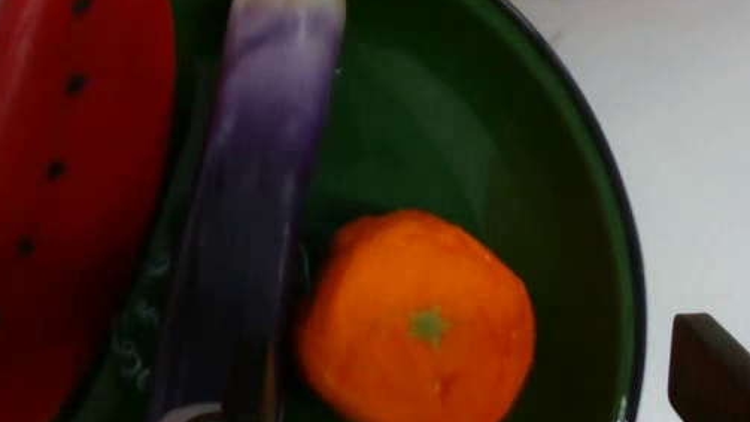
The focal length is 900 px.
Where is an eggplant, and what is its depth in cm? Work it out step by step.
Location: (287, 14)
Endpoints: (203, 155), (309, 178)
Span in pixels = √((309 − 203)² + (178 − 155)²) = 108 px
Physical span ≈ 2.6 cm
Depth = focal length × physical span ÷ span in pixels = 900 × 2.6 ÷ 108 = 21.7 cm
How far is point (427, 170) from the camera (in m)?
0.247
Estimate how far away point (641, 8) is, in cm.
25.0
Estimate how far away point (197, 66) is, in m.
0.241
